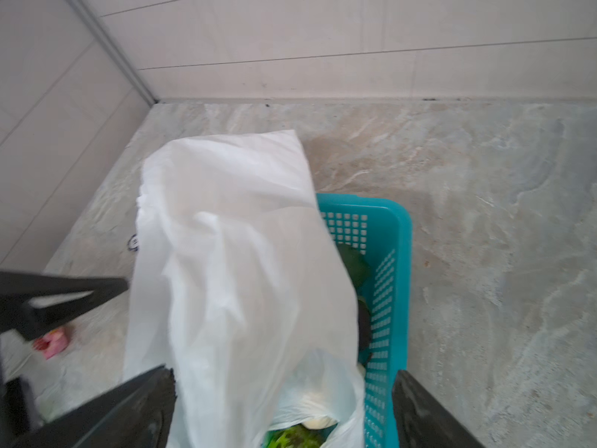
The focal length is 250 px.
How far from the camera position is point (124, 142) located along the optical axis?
758 millimetres

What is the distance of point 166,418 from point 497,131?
0.543 metres

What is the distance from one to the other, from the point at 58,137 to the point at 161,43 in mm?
346

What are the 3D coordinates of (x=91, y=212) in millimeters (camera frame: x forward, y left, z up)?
(607, 522, 27)

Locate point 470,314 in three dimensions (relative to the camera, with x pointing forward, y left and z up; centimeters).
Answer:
(32.0, -21.4, -10.6)

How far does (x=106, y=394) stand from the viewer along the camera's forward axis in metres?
0.066

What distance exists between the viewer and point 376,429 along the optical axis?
0.238 m

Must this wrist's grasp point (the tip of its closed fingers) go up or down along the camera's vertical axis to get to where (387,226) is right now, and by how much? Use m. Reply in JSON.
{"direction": "up", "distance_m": 0.051}

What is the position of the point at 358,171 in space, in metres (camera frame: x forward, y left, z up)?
(0.460, -0.106, 0.086)

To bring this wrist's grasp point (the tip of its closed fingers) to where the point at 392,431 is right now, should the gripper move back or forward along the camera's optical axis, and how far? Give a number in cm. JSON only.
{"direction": "forward", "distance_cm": 12.5}

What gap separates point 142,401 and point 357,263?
11.15 inches

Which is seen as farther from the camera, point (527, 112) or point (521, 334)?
point (527, 112)

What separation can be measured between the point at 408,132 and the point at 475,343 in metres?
0.334

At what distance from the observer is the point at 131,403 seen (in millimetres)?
64

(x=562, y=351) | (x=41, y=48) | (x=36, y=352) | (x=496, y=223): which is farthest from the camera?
(x=41, y=48)

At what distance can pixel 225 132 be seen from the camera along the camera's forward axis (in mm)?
619

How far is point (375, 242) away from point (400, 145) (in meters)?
0.215

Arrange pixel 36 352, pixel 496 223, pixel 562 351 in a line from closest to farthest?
pixel 562 351 → pixel 496 223 → pixel 36 352

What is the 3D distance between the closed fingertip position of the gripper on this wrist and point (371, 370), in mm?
229

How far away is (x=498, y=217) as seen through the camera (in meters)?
0.366

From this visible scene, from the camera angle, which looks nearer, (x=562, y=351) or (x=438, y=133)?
(x=562, y=351)

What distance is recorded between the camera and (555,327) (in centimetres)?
29.5

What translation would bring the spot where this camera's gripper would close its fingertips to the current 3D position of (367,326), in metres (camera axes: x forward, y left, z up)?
(0.202, -0.086, -0.058)

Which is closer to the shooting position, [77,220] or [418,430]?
[418,430]

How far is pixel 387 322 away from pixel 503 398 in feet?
0.513

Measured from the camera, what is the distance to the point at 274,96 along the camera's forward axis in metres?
0.608

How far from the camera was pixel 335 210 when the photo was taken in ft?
1.056
